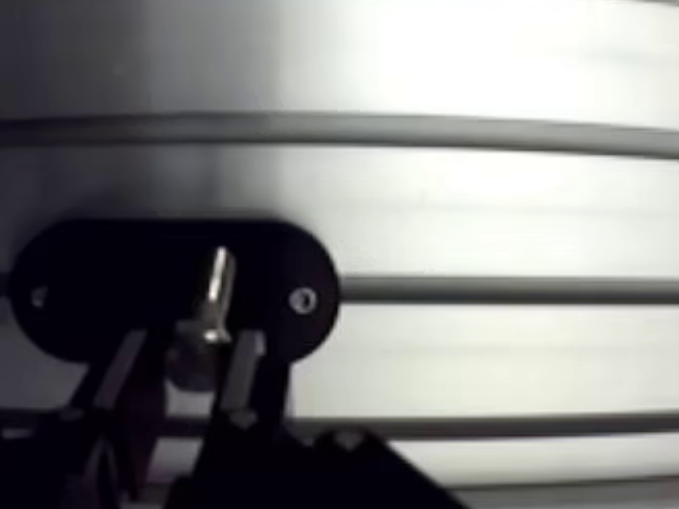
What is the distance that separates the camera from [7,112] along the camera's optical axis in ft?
0.747

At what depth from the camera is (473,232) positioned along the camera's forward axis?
244 mm

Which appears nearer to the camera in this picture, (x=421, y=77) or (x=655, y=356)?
(x=421, y=77)

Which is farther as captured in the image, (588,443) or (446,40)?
(588,443)

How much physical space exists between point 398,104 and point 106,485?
5.61 inches

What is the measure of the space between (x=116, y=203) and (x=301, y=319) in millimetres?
67

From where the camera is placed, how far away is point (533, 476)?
0.271m

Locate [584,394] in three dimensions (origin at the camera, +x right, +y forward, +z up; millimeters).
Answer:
(85, 262, -48)

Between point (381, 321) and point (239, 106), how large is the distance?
81mm

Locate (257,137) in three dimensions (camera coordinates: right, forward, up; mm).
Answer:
(-25, 239, 35)

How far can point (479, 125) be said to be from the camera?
0.241 m

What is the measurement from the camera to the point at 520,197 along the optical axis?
0.242 meters

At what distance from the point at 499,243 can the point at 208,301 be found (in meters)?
0.100

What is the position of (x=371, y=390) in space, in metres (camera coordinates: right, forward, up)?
(0.011, 0.258, -0.044)

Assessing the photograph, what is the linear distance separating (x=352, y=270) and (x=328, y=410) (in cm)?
4.9

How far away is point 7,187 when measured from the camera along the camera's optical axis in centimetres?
23.4

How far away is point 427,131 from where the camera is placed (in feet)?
0.790

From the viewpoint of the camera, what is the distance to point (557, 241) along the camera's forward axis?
24.6 centimetres

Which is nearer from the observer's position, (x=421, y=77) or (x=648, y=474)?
(x=421, y=77)

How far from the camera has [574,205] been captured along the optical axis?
0.797ft

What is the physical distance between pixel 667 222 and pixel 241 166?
13.8cm
